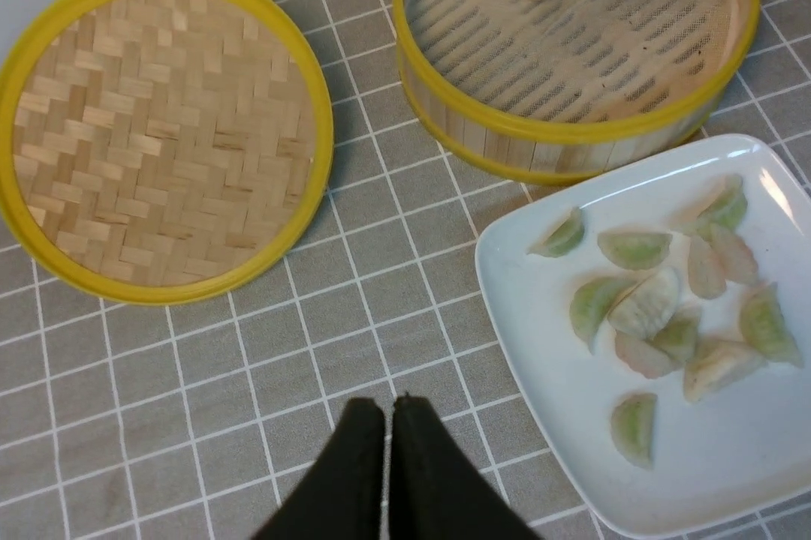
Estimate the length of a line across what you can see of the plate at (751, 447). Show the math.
Real size ≈ 23.7 cm
Edges: (624, 167), (755, 509)
Size in the image = √((755 − 624)² + (509 − 167)²) = 366 px
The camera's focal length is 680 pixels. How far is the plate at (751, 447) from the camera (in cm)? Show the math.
Distance = focal length × real size ÷ size in the image = 680 × 23.7 ÷ 366 = 44.0 cm
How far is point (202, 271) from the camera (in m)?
0.508
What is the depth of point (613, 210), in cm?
49.0
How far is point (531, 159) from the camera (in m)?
0.485
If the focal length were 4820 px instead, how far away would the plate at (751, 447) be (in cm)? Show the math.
Distance = focal length × real size ÷ size in the image = 4820 × 23.7 ÷ 366 = 312.1 cm
